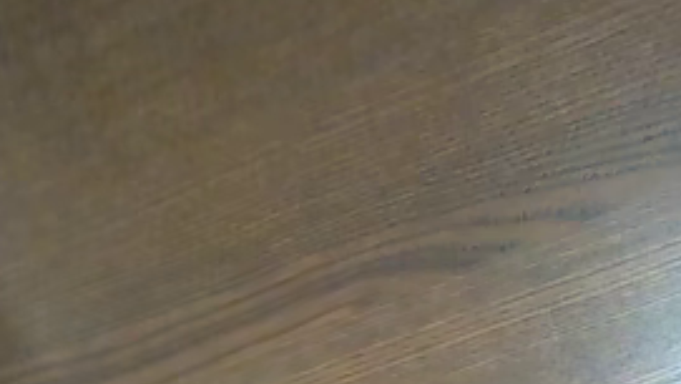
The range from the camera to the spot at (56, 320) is 33.8 cm.
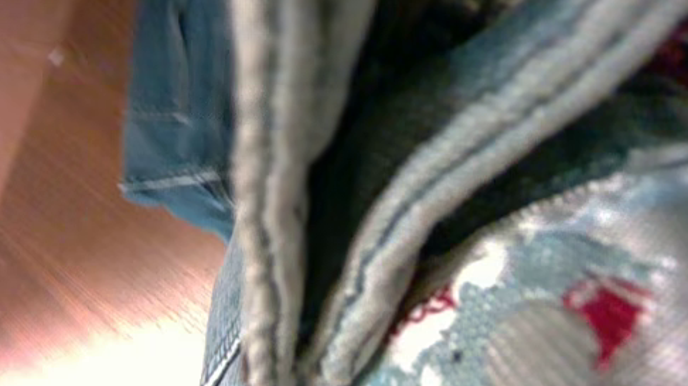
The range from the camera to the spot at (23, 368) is 48.6 cm.
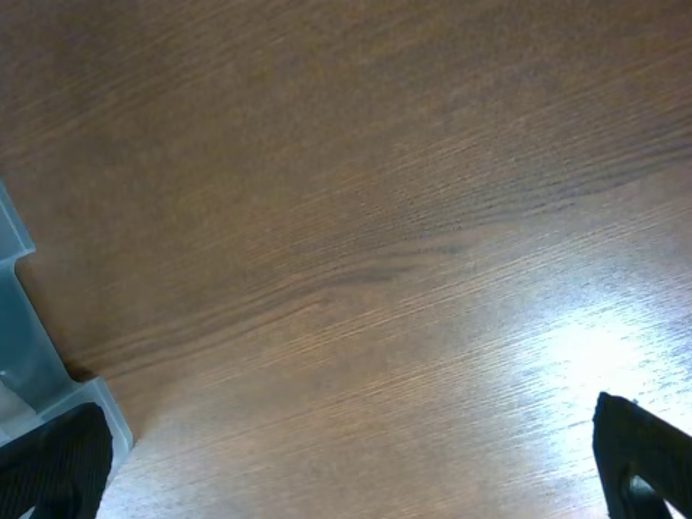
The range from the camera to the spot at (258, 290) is 32.6 cm.
